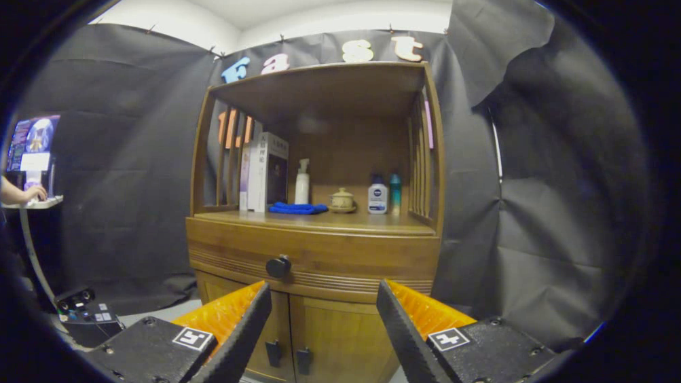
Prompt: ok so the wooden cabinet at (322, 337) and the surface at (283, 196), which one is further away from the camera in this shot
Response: surface at (283, 196)

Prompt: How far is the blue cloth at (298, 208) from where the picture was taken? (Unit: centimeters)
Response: 60.7

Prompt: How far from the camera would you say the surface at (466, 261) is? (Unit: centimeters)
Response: 80.8

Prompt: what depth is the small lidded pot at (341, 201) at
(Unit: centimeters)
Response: 65.3

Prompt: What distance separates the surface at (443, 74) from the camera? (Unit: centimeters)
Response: 89.1

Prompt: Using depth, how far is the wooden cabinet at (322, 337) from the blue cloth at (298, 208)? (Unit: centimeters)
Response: 39.7

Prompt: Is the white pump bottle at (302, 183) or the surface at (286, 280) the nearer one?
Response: surface at (286, 280)

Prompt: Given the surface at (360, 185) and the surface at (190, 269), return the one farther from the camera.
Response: surface at (190, 269)

